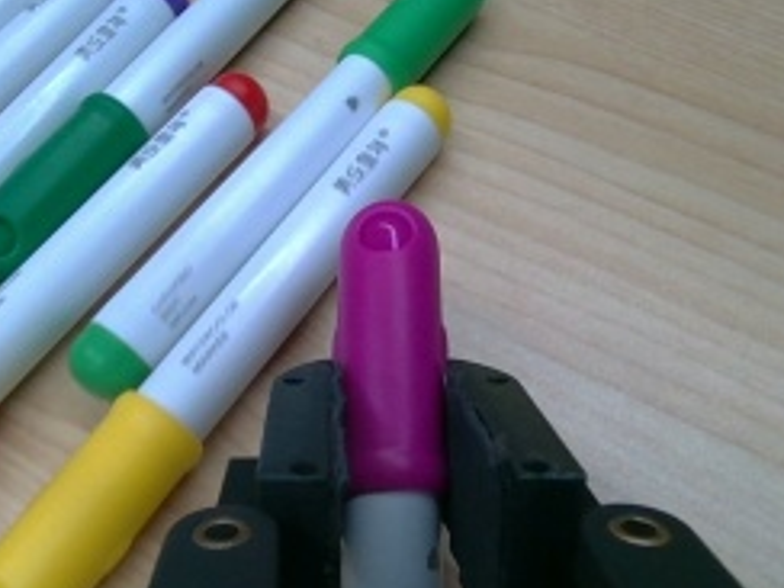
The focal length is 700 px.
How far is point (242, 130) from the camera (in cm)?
15.2
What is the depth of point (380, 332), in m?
0.10
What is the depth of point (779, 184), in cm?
15.1
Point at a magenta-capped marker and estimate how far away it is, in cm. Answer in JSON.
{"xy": [387, 332], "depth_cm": 9.6}
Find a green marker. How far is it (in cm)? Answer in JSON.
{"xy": [123, 114], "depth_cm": 14.8}
